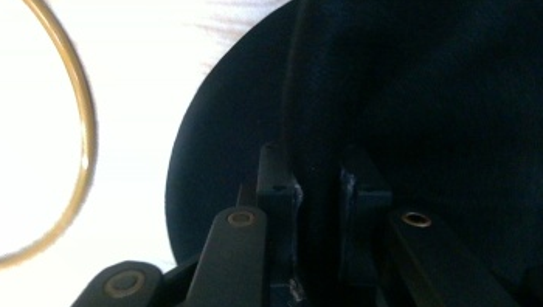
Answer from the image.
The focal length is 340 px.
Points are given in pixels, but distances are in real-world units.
A straight line from pixel [135, 73] to pixel [169, 31] would be 2 centimetres long.
The estimated depth of pixel [135, 73] from the camera is 14 centimetres.
In this photo, of pixel [28, 248] and pixel [13, 45], the one closer to the camera is pixel [13, 45].
Pixel [191, 148] sits 14 centimetres from the camera.
The vector from pixel [13, 45] to pixel [191, 200] has a length of 10 centimetres.
The picture puts pixel [169, 31] at a depth of 14 centimetres.
